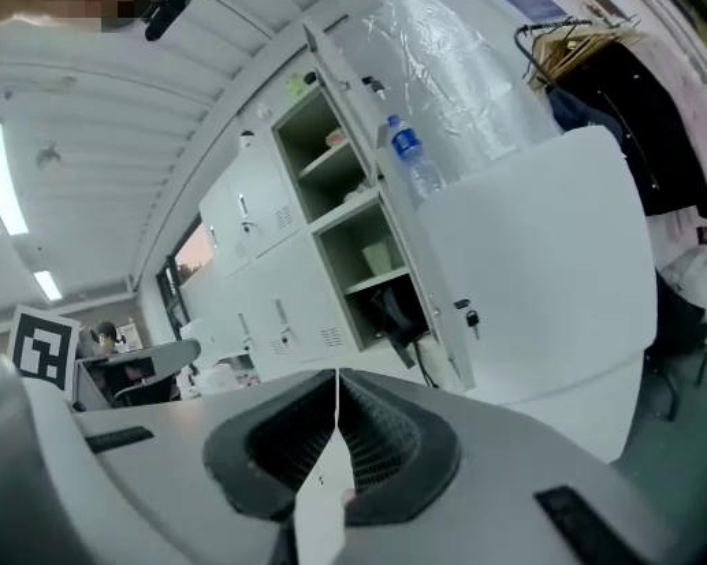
How far off is the spot at pixel x=285, y=170 from whoever took this picture? I need it in centimetres.
62.7 cm
Tell me how much more distant the spot at pixel x=175, y=327 is than the spot at pixel x=510, y=227. I need it in centimetres.
261.5 cm
How far back from the spot at pixel x=319, y=439 is the spot at pixel x=435, y=359 along the optical axis? I need it in centimetres.
45.8 cm
Where along the depth axis is the spot at pixel x=233, y=256, counting from the camera? I need it in centimetres.
82.2 cm
